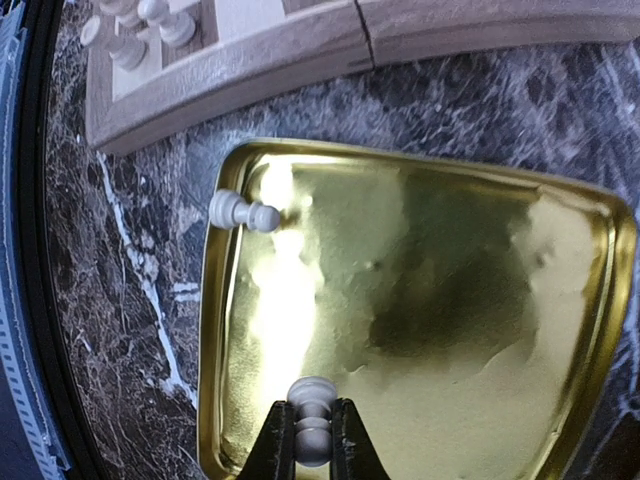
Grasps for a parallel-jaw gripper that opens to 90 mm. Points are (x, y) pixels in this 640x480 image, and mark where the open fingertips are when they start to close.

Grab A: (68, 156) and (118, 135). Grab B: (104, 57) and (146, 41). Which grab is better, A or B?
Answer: B

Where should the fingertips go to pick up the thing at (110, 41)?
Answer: [[95, 62], [158, 35]]

